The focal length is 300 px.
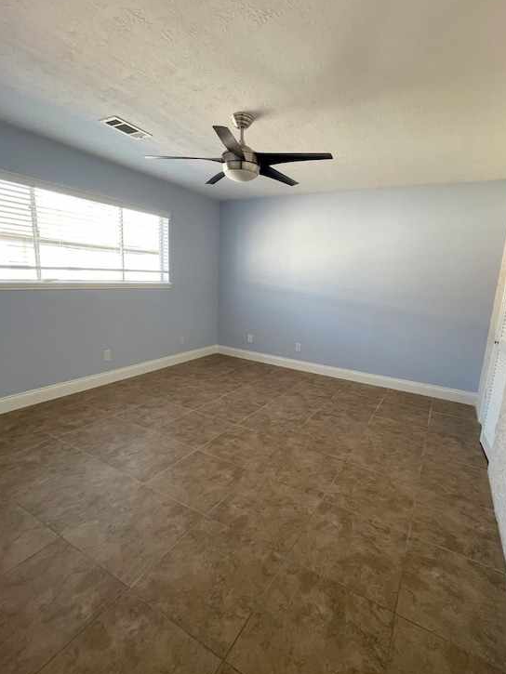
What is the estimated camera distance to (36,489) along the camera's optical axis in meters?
2.08

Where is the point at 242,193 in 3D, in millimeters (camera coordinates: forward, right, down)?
(4575, -149, -2148)

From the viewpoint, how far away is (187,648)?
1.21m

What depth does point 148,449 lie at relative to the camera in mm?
2571

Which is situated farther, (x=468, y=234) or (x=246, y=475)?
(x=468, y=234)

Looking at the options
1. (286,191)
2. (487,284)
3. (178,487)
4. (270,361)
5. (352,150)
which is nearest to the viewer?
(178,487)

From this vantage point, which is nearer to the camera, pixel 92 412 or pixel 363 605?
pixel 363 605

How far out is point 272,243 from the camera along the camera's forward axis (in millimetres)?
4814

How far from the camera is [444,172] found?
124 inches

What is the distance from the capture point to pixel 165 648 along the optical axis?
121 cm

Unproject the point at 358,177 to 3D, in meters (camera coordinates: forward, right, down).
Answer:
(3.50, 1.24, -1.86)

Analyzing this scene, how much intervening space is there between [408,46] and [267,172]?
3.75 ft

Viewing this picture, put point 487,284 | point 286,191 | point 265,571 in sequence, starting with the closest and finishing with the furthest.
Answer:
point 265,571 → point 487,284 → point 286,191

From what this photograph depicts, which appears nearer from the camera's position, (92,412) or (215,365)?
(92,412)

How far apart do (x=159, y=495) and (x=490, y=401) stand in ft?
9.56

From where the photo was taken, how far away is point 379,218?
3.95 metres

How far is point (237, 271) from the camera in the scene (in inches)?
206

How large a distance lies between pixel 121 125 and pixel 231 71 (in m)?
1.28

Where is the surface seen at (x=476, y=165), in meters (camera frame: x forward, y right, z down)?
(2.91, 2.21, -1.68)

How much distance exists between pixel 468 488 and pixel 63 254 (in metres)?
4.34

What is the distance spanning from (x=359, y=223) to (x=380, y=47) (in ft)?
8.87

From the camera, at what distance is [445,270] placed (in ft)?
11.9

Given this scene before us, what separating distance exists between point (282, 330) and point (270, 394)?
1.41 metres
